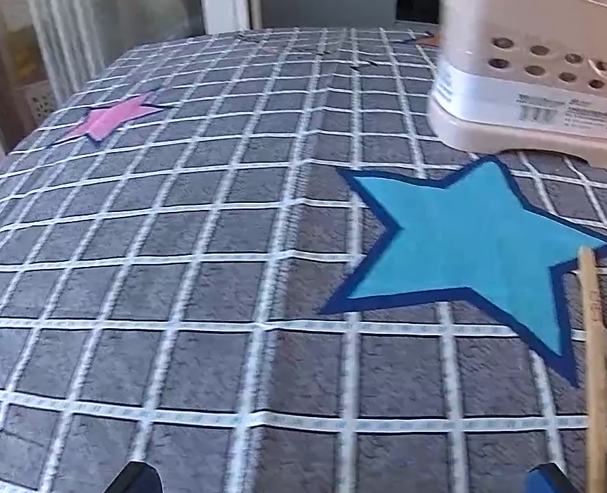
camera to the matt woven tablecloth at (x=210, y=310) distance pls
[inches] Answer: 7.4 in, roughly.
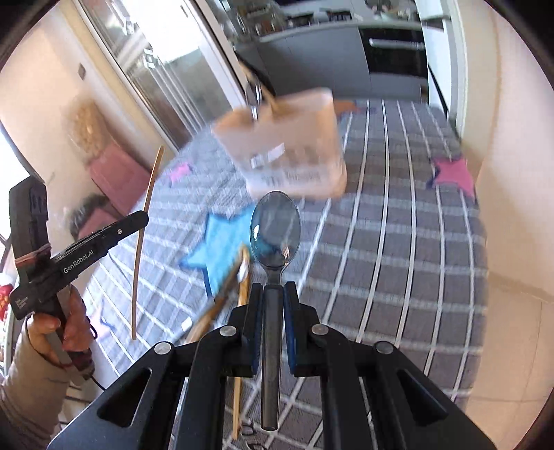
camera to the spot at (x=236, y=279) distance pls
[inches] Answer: 10.5 in, roughly.
